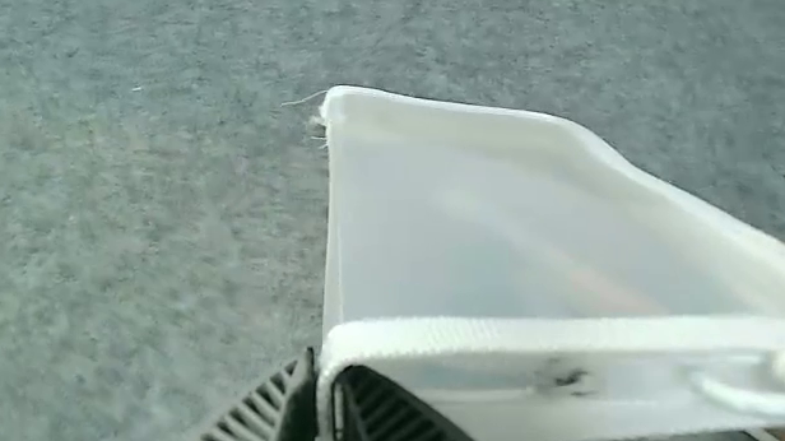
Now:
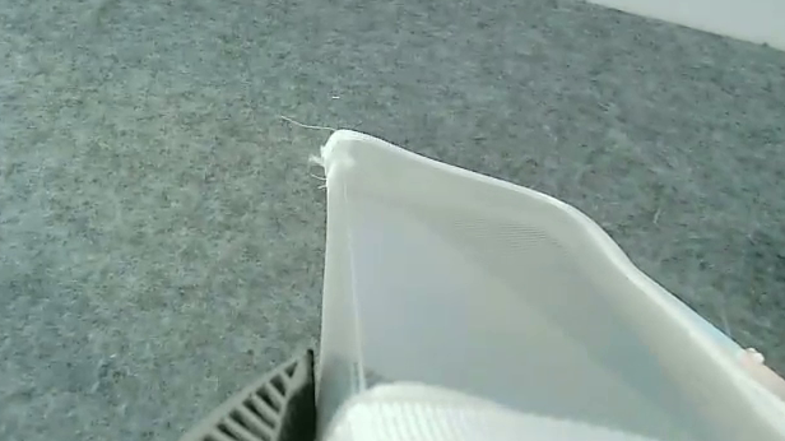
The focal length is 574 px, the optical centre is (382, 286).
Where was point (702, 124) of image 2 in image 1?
[522, 51]
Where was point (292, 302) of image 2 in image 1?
[120, 316]
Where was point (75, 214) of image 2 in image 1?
out of view
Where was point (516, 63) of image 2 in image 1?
[329, 21]
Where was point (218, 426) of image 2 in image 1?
on the gripper
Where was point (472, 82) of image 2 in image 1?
[286, 48]
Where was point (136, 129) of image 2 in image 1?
out of view
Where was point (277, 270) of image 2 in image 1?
[98, 286]
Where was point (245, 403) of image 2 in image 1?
on the gripper
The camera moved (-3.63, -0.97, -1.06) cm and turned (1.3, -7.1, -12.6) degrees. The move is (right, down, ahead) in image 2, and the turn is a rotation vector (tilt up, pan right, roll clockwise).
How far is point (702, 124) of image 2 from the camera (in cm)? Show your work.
In image 1: (522, 51)
Lens distortion: small
Without the rotation = (522, 51) rotated by (-1.3, 7.1, 12.6) degrees = (647, 101)
Parallax in x = 647 - 702 = -55 px
Pixels from centre = 647 - 382 = 265 px
Depth = (focal length * move right - pixels from centre * move ahead) / parallax = (574 * (-3.63) - 265 * (-1.06)) / (-55) = (-2083.62 - (-280.9)) / (-55) = -1802.72 / (-55) = 32.8 cm
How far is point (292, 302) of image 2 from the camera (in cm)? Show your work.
In image 1: (120, 316)
Lens distortion: small
Without the rotation = (120, 316) rotated by (-1.3, 7.1, 12.6) degrees = (200, 280)
Parallax in x = 200 - 292 = -92 px
Pixels from centre = 200 - 382 = -182 px
Depth = (focal length * move right - pixels from centre * move ahead) / parallax = (574 * (-3.63) - (-182) * (-1.06)) / (-92) = (-2083.62 - 192.92) / (-92) = -2276.54 / (-92) = 24.7 cm
